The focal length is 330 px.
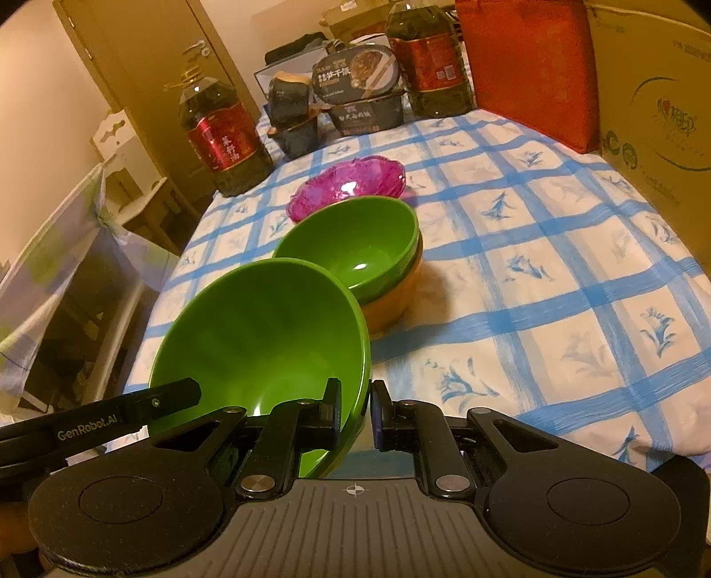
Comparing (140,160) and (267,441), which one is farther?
(140,160)

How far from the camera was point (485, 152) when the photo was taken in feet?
1.659

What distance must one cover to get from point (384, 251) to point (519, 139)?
1.270ft

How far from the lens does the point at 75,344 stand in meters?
0.910

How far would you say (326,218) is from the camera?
0.362 metres

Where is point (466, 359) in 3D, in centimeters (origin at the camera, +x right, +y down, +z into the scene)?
(10.3, 4.8, 29.6)

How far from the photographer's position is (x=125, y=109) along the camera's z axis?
1268mm

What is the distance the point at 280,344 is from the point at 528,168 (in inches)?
18.28

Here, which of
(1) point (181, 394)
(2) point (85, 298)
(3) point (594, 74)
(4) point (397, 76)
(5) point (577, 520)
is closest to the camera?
(5) point (577, 520)

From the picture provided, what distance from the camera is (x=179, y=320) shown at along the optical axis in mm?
184

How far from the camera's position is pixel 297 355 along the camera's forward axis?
0.667ft

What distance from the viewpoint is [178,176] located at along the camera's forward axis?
202.1cm

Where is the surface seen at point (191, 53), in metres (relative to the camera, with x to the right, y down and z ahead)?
(-0.980, -1.517, 1.360)

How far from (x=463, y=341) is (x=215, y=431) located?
270 mm

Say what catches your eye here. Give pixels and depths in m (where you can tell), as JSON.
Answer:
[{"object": "pink glass dish", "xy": [347, 187]}, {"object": "orange bowl", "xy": [391, 294], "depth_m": 0.286}, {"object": "smaller green bowl", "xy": [356, 242], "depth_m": 0.369}]

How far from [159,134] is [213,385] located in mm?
2169

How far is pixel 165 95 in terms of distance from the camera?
5.041ft

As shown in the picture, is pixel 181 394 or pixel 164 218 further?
pixel 164 218
